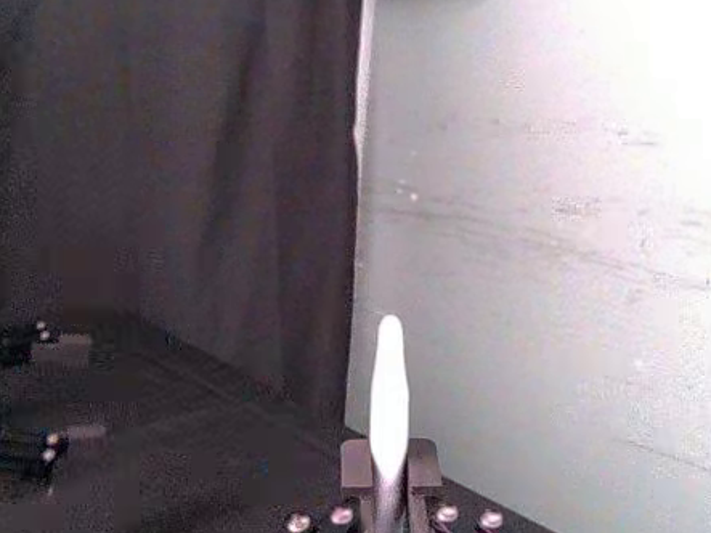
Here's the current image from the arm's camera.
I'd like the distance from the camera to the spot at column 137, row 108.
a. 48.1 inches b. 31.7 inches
b.
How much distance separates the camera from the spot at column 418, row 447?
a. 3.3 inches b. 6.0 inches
b.
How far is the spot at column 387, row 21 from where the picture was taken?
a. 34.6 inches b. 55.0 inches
a.
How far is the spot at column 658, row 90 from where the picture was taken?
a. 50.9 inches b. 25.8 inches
b.
